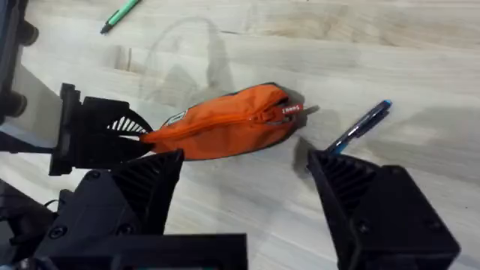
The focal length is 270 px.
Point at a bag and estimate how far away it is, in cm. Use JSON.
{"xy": [235, 124], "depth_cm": 33.4}
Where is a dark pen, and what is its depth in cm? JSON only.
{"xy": [377, 113], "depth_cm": 32.6}
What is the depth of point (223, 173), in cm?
43.6
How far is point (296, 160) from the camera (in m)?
0.38
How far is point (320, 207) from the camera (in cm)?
36.8
